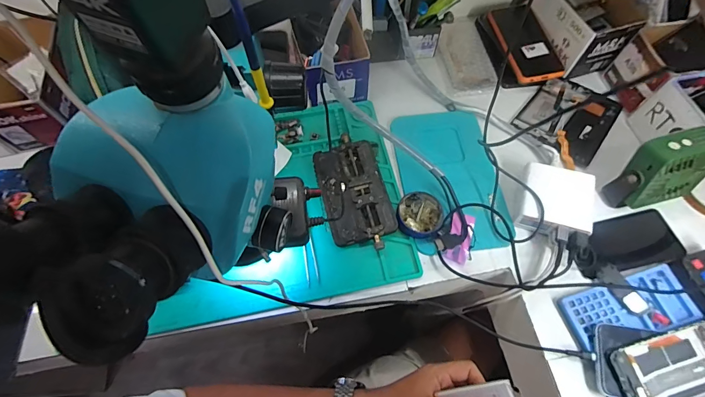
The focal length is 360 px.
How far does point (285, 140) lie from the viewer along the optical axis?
1.806 feet

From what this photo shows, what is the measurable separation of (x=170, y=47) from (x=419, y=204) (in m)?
0.37

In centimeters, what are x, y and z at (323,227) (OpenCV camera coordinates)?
(-3.9, 4.0, 48.3)

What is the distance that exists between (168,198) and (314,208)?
308mm

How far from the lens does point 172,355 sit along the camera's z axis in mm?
1074

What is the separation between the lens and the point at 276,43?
63.9 cm

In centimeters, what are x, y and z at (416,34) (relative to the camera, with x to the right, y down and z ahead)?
(10.4, -26.8, 58.0)

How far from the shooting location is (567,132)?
0.55 meters

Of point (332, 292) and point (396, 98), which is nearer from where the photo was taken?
point (332, 292)

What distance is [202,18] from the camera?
18.4cm

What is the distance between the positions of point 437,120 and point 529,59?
7.19 inches

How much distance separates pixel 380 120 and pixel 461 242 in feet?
0.77

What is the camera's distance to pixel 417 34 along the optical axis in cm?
58.2

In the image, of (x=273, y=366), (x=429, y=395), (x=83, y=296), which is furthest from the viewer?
(x=273, y=366)

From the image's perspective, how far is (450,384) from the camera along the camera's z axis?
0.39 m

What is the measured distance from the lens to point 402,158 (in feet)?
1.77

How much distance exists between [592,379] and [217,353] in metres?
1.01

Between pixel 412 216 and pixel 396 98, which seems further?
pixel 396 98

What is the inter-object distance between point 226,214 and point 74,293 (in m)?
0.08

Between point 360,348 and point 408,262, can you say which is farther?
point 360,348

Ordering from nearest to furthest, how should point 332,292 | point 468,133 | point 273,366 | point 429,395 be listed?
point 429,395 < point 332,292 < point 468,133 < point 273,366

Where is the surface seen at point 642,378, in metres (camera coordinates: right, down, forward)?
(0.319, 0.198, 0.391)

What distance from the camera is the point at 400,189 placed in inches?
20.09
